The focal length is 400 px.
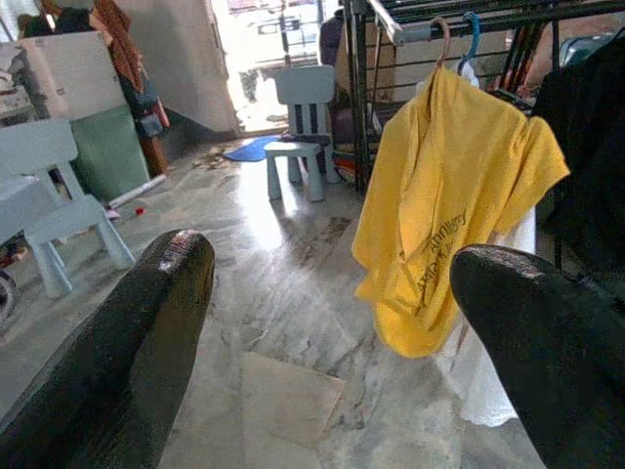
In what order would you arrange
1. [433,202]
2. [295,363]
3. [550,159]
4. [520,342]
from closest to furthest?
[520,342]
[550,159]
[433,202]
[295,363]

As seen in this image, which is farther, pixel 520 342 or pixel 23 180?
pixel 23 180

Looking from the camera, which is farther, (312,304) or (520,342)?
(312,304)

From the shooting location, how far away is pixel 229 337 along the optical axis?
4.124 ft

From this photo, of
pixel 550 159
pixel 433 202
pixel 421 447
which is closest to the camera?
pixel 550 159

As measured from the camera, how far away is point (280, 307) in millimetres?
1357

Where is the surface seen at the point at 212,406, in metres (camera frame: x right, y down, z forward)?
(-0.274, 0.455, 1.045)

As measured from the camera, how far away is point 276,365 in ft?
3.736

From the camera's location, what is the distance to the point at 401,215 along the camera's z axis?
0.698 meters

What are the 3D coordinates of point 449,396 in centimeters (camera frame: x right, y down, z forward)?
(33.3, 40.6, 99.7)

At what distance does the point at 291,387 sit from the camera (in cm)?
107.0

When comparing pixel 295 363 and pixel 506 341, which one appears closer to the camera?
pixel 506 341

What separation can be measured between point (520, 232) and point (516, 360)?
55.9cm

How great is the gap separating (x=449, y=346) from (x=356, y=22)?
39.33 inches

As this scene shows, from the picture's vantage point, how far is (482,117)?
56.6 centimetres

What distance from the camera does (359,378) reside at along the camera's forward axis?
1072 millimetres

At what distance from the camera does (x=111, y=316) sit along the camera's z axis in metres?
0.066

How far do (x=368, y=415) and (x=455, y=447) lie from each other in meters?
0.206

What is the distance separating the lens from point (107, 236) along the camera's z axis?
5.278ft

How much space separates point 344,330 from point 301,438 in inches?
14.18

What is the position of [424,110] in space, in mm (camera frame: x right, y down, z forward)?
(177, -203, 658)

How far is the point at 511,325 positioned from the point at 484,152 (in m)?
0.537

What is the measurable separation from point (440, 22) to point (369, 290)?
593 millimetres
